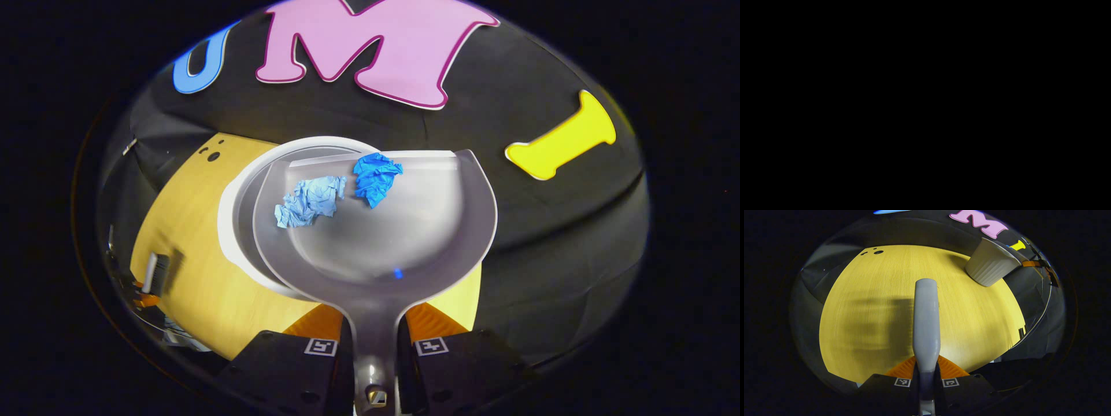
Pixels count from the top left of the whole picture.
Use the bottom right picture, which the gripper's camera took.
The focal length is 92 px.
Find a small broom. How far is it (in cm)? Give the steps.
Location: (926, 324)
Edges: (912, 347), (940, 347)
Apparent size = 940 - 912 = 28 px
Physical size ≈ 3.3 cm
Distance = focal length * physical size / apparent size = 92 * 3.3 / 28 = 10.8 cm
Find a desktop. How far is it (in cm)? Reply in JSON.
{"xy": [873, 296], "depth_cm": 24.6}
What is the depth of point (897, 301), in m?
0.26
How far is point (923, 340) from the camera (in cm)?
10.4
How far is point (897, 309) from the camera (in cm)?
24.9
